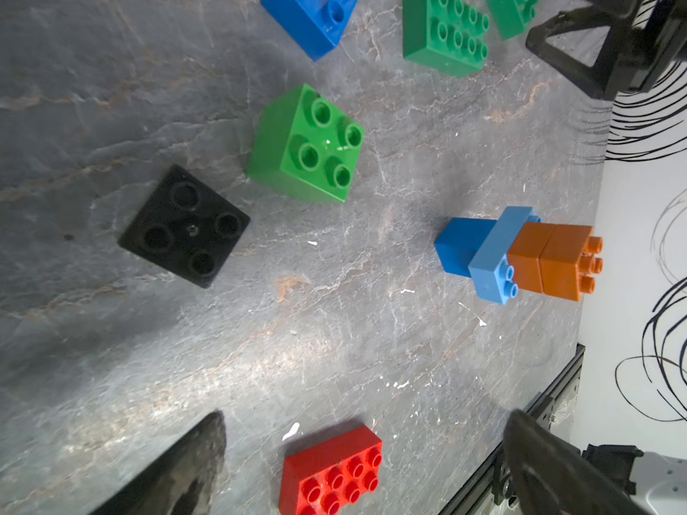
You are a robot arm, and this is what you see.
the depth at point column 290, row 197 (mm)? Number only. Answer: 150
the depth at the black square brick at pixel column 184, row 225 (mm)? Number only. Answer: 108
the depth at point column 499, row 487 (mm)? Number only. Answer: 371
